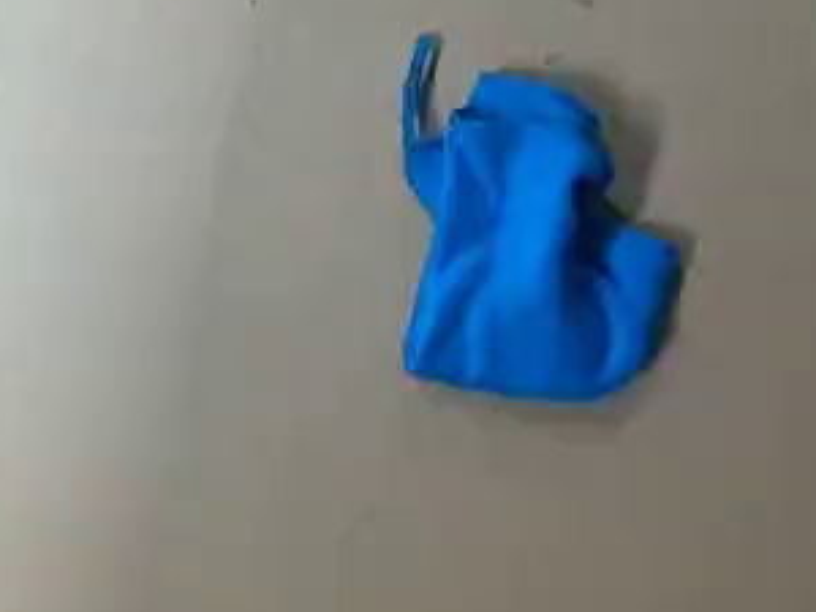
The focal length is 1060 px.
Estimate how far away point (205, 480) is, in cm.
53.3
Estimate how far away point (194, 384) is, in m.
0.515
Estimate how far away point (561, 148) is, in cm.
43.7
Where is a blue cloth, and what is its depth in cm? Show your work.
Location: (542, 297)
Edge pixels: (541, 80), (541, 398)
Apparent size = 398 − 80 = 318 px
Actual size ≈ 14.6 cm
Distance from the camera = focal length × actual size ÷ apparent size = 1060 × 14.6 ÷ 318 = 48.7 cm
